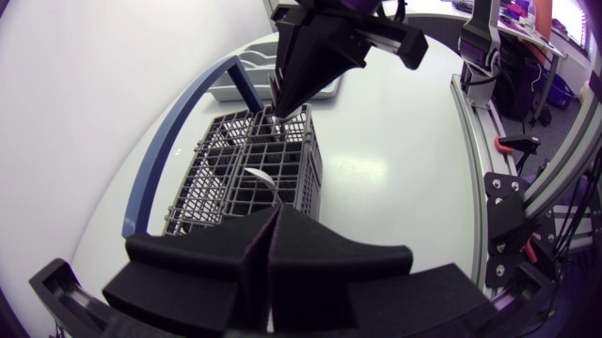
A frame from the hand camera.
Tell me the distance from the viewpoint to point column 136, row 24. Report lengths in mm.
490 millimetres.

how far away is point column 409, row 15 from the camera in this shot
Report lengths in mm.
813 millimetres.

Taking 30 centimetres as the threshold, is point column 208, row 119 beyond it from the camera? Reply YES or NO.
YES.

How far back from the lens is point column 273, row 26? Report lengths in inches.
35.9 inches.

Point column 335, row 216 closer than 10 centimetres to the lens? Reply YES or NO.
NO.

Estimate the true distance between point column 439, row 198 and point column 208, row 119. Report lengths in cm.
54.2 centimetres.

